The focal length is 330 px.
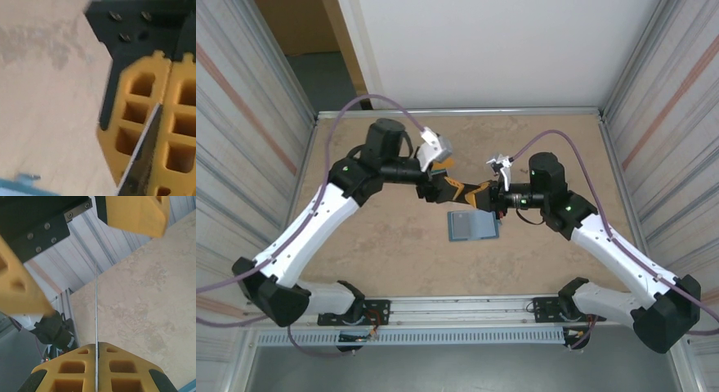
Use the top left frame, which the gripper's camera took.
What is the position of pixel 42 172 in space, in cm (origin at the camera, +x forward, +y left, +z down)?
(43.9, 7.5, 10.0)

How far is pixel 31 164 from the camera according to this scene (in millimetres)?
441

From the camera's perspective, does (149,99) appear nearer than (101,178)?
Yes

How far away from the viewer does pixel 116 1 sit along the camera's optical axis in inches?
6.31

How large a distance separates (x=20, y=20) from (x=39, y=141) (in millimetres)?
250

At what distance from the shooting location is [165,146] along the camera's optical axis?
0.129 metres

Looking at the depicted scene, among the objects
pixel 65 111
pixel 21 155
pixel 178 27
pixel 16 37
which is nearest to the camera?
pixel 178 27

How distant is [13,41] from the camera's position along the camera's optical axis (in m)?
0.560

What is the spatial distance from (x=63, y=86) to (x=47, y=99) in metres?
0.038

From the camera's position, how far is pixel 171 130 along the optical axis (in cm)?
13.0

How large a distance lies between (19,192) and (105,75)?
24.8cm

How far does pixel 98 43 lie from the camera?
60.8 cm

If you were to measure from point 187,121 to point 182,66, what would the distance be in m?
0.021

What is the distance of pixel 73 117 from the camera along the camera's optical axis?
50.1 centimetres

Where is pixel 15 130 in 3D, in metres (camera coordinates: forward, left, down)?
(0.464, 0.118, 0.047)

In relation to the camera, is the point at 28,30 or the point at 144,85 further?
the point at 28,30

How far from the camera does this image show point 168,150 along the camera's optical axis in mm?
130

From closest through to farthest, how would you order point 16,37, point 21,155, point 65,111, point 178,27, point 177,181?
point 177,181 < point 178,27 < point 21,155 < point 65,111 < point 16,37

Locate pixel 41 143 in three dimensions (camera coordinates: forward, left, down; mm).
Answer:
(464, 80, 64)

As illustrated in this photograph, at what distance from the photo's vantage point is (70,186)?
1.438 ft

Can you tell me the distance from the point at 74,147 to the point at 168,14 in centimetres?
35.1

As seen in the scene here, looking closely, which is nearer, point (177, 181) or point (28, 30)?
point (177, 181)

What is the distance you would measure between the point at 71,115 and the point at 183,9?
374 millimetres
